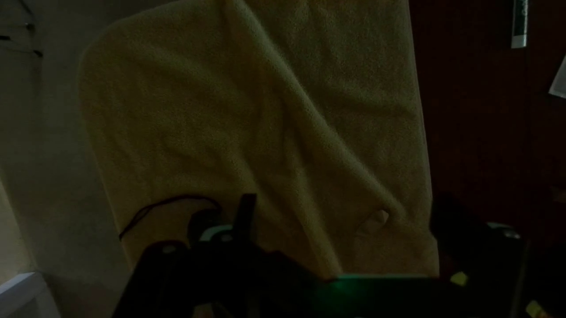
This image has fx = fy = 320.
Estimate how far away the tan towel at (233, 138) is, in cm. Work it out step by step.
Real span ≈ 60.6 cm
Edge pixels: (91, 141), (424, 135)
Span in pixels = √((424 - 91)² + (141 - 135)²) = 333 px
Distance from the camera = focal length × real span / span in pixels = 320 × 60.6 / 333 = 58.2 cm
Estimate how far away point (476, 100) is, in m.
0.53
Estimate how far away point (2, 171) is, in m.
1.63
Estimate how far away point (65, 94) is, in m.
1.50
